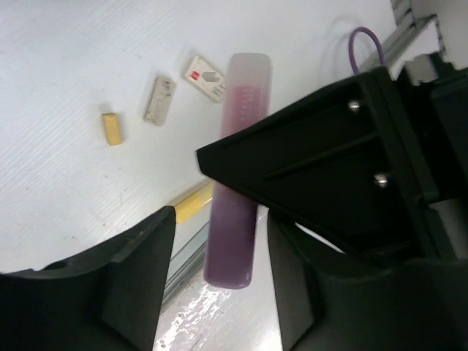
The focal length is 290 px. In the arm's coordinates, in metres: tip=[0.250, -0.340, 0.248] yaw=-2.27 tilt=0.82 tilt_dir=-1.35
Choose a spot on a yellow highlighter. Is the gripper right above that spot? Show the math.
Yellow highlighter: pixel (192, 204)
Going straight down, the gripper lands at: (220, 212)
Gap right in the picture ≈ 0.079 m (as if seen from straight overhead; perspective puts the point's pixel left of the landing spot)
Gap up in the picture ≈ -0.074 m (as if seen from straight overhead; perspective puts the point's pixel above the landing spot)
Picture right, in the arm's axes = (cos(yaw), sin(yaw)) = (cos(-2.27), sin(-2.27)) = (-0.644, -0.765)
Picture up, in the arm's axes = (-sin(yaw), cos(yaw)) = (0.765, -0.644)
Move = gap right × picture right + gap up × picture up = 0.079 × (-0.644, -0.765) + (-0.074) × (0.765, -0.644) = (-0.107, -0.013) m
Target = tip + move = (0.250, -0.340) + (-0.107, -0.013) = (0.143, -0.353) m
Distance to move = √((-0.107)² + (-0.013)²) = 0.108 m
Lined up (within 0.02 m)? 0.108 ≥ 0.02, so no
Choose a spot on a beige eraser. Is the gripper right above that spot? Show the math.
Beige eraser: pixel (111, 121)
Going straight down, the gripper lands at: (220, 212)
Gap right in the picture ≈ -0.015 m
Gap up in the picture ≈ 0.037 m
Picture right, in the arm's axes = (cos(yaw), sin(yaw)) = (cos(-2.27), sin(-2.27)) = (-0.644, -0.765)
Picture up, in the arm's axes = (-sin(yaw), cos(yaw)) = (0.765, -0.644)
Move = gap right × picture right + gap up × picture up = -0.015 × (-0.644, -0.765) + 0.037 × (0.765, -0.644) = (0.038, -0.012) m
Target = tip + move = (0.250, -0.340) + (0.038, -0.012) = (0.288, -0.352) m
Distance to move = √(0.038² + (-0.012)²) = 0.040 m
Lined up (within 0.02 m)? 0.040 ≥ 0.02, so no
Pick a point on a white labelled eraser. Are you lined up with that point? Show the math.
White labelled eraser: pixel (200, 73)
Going straight down, the gripper lands at: (220, 212)
Gap right in the picture ≈ 0.089 m (as if seen from straight overhead; perspective puts the point's pixel left of the landing spot)
Gap up in the picture ≈ 0.089 m
Picture right, in the arm's axes = (cos(yaw), sin(yaw)) = (cos(-2.27), sin(-2.27)) = (-0.644, -0.765)
Picture up, in the arm's axes = (-sin(yaw), cos(yaw)) = (0.765, -0.644)
Move = gap right × picture right + gap up × picture up = 0.089 × (-0.644, -0.765) + 0.089 × (0.765, -0.644) = (0.011, -0.125) m
Target = tip + move = (0.250, -0.340) + (0.011, -0.125) = (0.261, -0.465) m
Distance to move = √(0.011² + (-0.125)²) = 0.125 m
Lined up (within 0.02 m)? 0.125 ≥ 0.02, so no
